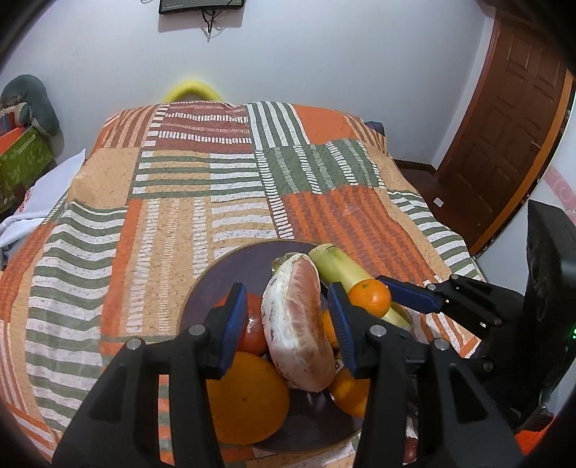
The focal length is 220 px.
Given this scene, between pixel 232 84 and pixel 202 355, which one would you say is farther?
pixel 232 84

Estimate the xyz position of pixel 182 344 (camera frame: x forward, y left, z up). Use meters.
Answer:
(0.065, 0.038, -0.040)

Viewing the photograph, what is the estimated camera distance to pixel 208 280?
17.3 centimetres

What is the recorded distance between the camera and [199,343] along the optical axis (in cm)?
6.8

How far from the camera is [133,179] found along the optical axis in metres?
0.261

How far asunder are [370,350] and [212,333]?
60 millimetres

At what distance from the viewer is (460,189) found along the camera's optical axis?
5.008 ft

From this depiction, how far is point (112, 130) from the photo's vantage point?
0.962 ft

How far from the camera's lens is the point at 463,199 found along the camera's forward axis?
1513 millimetres

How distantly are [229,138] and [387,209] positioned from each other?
305 mm

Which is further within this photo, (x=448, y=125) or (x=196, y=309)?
(x=448, y=125)

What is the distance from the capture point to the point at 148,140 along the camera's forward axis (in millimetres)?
298

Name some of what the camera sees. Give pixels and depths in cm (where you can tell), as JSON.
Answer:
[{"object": "striped patchwork quilt", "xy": [202, 187], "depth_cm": 29.4}, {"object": "wooden door", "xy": [503, 119]}, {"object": "red tomato", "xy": [254, 328], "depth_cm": 13.3}, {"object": "dark plate", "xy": [230, 266], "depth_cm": 18.8}, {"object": "peeled pink pomelo wedge", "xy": [296, 324], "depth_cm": 12.1}]

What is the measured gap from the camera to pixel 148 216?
0.785 ft

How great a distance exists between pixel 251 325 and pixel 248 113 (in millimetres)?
434

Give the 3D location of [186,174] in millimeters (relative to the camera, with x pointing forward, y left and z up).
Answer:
(297, 153, 86)

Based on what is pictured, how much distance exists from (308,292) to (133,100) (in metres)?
1.284
